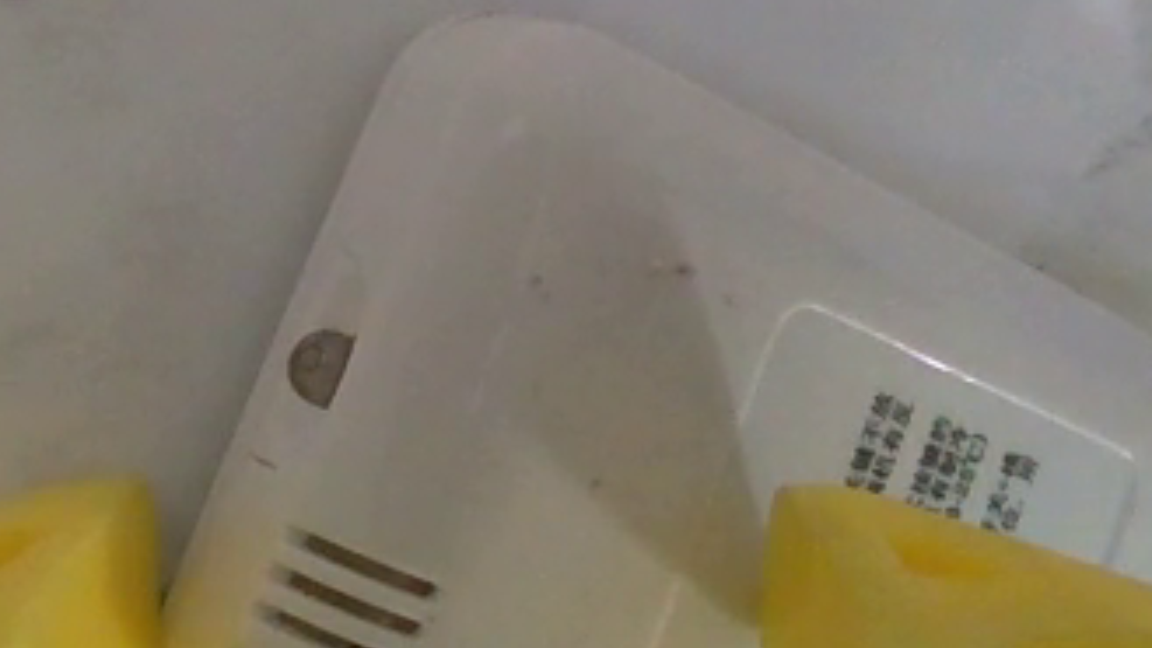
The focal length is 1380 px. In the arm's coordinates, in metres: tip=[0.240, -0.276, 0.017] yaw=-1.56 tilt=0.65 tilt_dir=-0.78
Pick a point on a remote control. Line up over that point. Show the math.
Remote control: at (558, 306)
Spot straight below the gripper: (464, 551)
Gap right in the image: about 0.002 m
Gap up in the image: about 0.019 m
Image right, in the arm's axes = (cos(yaw), sin(yaw)) = (cos(-1.56), sin(-1.56)) = (0.011, -1.000)
Image up, in the arm's axes = (-sin(yaw), cos(yaw)) = (1.000, 0.011)
Move = gap right * image right + gap up * image up = 0.002 * (0.011, -1.000) + 0.019 * (1.000, 0.011) = (0.019, -0.002) m
Goal = tip + move = (0.240, -0.276) + (0.019, -0.002) = (0.259, -0.278) m
Length of the move = sqrt(0.019^2 + (-0.002)^2) = 0.019 m
Already lined up (within 0.02 m)? 0.019 < 0.02, so yes
